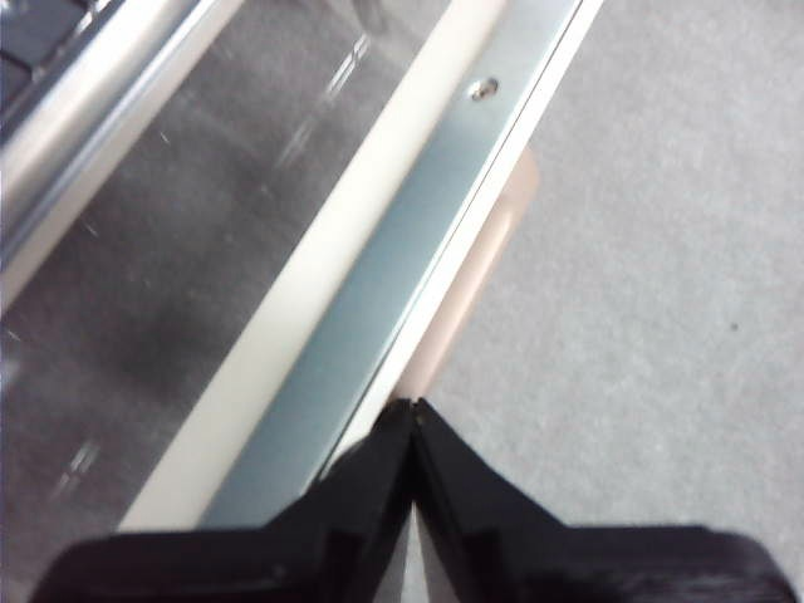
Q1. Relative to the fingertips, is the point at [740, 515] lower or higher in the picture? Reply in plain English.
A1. The point at [740, 515] is lower in the picture.

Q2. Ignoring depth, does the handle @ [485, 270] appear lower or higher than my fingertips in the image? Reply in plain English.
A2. The handle @ [485, 270] is higher in the image.

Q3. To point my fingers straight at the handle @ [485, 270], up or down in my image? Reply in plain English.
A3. Seen from the hand camera, aiming at the handle @ [485, 270] calls for a shift up.

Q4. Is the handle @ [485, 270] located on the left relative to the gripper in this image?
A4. no

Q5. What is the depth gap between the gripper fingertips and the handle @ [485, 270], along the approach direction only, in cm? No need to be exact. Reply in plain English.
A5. Only counting the approach direction, the handle @ [485, 270] is forward of the fingertip plane by 4 cm.

